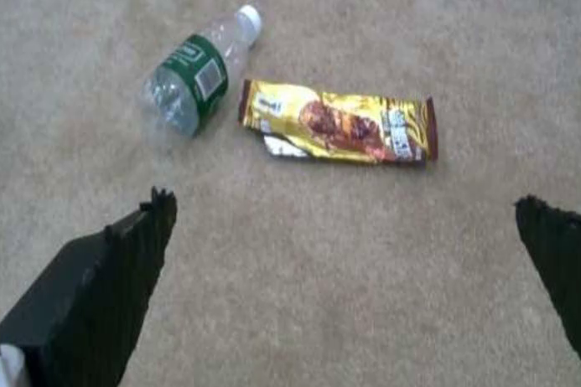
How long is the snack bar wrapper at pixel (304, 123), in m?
0.206m
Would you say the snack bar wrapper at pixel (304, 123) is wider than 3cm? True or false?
true
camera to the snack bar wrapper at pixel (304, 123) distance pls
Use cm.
42.9cm
